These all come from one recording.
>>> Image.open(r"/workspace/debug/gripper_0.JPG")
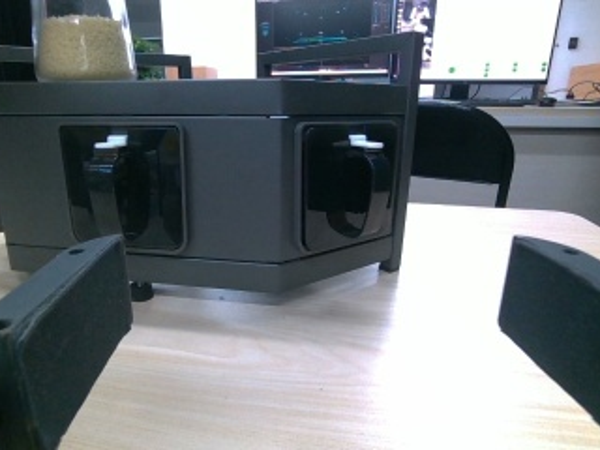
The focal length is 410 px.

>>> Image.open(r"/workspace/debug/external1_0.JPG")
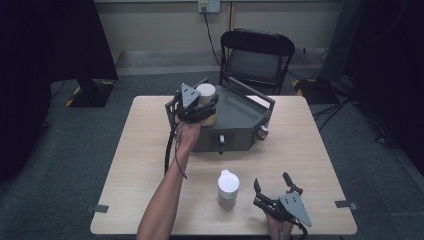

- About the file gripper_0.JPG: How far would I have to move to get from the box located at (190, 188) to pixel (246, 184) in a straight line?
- 35 millimetres.
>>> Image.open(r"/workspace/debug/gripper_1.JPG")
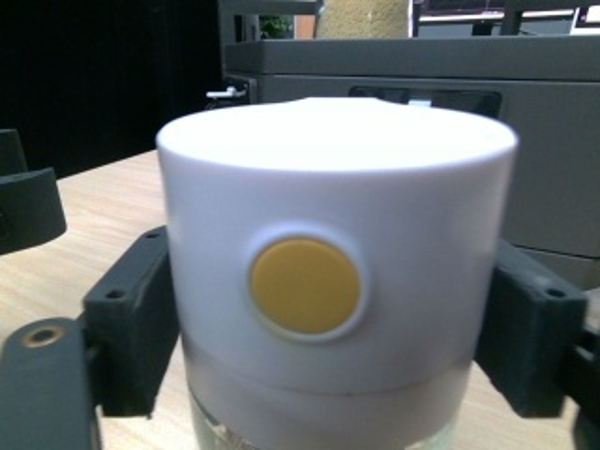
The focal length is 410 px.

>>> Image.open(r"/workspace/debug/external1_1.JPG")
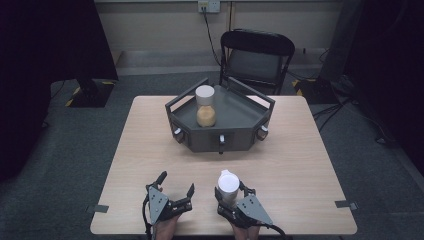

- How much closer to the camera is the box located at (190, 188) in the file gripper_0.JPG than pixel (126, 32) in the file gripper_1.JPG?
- 1238 millimetres.
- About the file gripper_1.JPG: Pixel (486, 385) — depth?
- 199 millimetres.
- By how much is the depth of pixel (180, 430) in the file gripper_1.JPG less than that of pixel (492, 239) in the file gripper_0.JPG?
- 266 millimetres.
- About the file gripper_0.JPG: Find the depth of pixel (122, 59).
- 268 millimetres.
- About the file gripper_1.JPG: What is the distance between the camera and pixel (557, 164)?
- 213 millimetres.
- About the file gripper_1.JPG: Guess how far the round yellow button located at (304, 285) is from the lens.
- 57 millimetres.
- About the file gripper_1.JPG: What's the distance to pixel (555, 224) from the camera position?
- 224 millimetres.
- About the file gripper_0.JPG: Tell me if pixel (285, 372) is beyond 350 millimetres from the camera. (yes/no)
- No.
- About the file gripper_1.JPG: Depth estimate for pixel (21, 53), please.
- 1166 millimetres.
